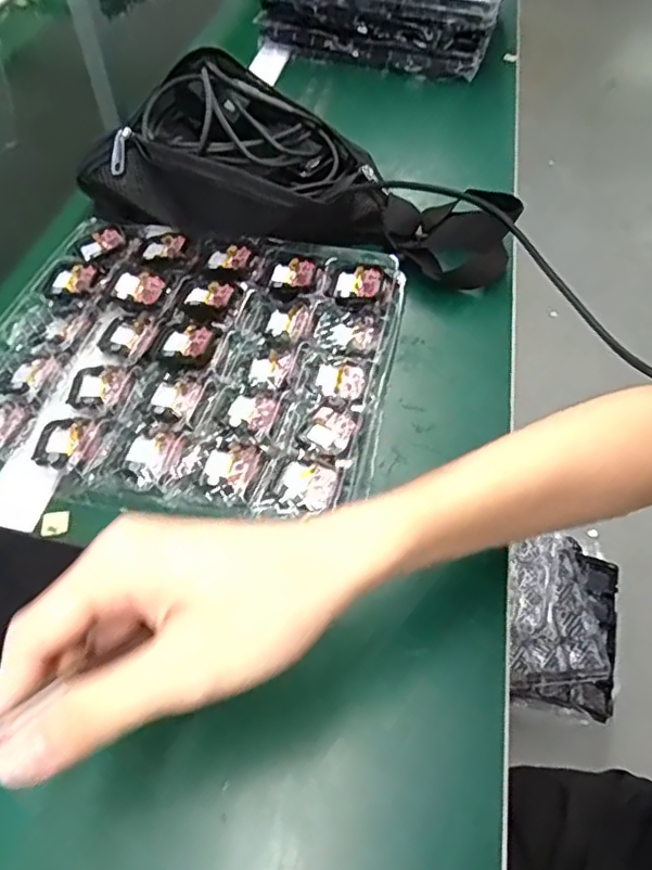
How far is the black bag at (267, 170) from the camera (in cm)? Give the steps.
Edges: (79, 169), (508, 259)
Actual size ≈ 38.1 cm
Apparent size = √((508 - 79)² + (259 - 169)²) = 438 px
Focal length ≈ 620 px
Depth = focal length · actual size / apparent size = 620 · 38.1 / 438 = 53.9 cm
